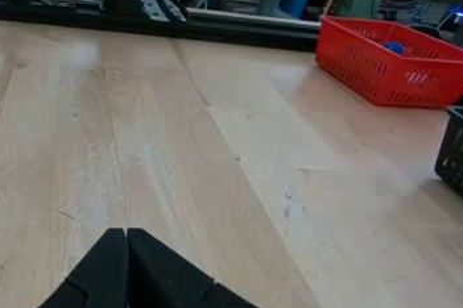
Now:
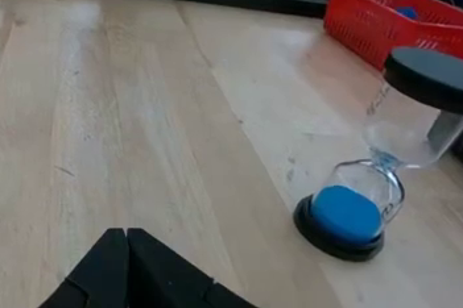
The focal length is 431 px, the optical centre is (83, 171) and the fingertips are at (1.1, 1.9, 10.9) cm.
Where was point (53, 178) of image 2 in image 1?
[55, 222]
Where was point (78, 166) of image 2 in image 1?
[79, 210]
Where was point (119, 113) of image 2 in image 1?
[118, 155]
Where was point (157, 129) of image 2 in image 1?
[156, 169]
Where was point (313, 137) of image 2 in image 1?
[308, 172]
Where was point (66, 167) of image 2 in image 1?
[67, 211]
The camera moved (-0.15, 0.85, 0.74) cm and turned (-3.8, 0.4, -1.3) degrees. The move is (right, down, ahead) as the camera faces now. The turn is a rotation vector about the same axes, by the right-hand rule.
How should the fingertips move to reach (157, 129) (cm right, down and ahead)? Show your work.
Match in image 1: (156, 169)
Lens distortion: small
With the camera's turn undone = (156, 169) rotated by (3.8, -0.4, 1.3) degrees = (153, 142)
Shift in y = 142 - 129 = 13 px
Pixels from centre = 142 - 171 = -29 px
Depth = (focal length · move down - pixels from centre · move ahead) / shift = (431 · 0.85 - (-29) · 0.74) / 13 = (366.35 - (-21.46)) / 13 = 387.81 / 13 = 29.8 cm
Right of the camera = (x - centre x) · depth / focal length = (157 - 83) · 29.8 / 431 = 5.1 cm
Down from the camera = (y - centre y) · depth / focal length = (129 - 171) · 29.8 / 431 = -2.9 cm
Offset = (right, down, depth) - fingertips = (5.1, -2.9, 29.8) - (1.1, 1.9, 10.9) = (4.0, -4.8, 18.9) cm
Would closing now pinch that exact spot? no
